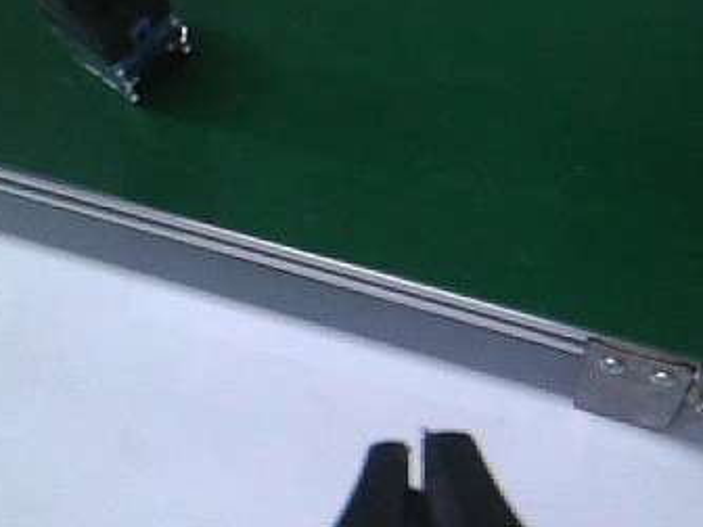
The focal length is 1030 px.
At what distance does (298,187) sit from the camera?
34.0 centimetres

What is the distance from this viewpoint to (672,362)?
0.302 metres

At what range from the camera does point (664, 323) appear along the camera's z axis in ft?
1.005

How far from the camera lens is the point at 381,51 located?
358 millimetres

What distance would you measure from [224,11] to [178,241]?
0.087 metres

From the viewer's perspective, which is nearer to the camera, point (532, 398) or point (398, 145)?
point (398, 145)

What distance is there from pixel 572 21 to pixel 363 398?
15.5 centimetres

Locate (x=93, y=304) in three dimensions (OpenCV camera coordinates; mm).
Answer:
(-100, 16, 408)

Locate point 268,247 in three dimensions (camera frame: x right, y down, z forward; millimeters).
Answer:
(-27, -5, 335)

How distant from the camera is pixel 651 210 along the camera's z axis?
0.322 m

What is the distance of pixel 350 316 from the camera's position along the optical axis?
395 mm

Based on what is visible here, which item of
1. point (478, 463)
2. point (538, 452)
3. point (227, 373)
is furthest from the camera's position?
point (227, 373)

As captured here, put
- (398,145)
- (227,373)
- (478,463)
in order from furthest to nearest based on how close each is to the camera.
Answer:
(227,373), (398,145), (478,463)

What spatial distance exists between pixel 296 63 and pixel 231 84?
0.077ft

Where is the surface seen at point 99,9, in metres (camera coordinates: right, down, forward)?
(-0.078, -0.079, 0.323)

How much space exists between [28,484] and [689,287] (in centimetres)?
24.2

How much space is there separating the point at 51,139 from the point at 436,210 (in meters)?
0.133

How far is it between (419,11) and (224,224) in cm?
10.4

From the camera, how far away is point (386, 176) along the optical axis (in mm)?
338

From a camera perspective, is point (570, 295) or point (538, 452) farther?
point (538, 452)

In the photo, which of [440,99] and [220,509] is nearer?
[440,99]

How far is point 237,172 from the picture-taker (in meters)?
0.344

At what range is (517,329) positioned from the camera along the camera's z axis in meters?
0.320
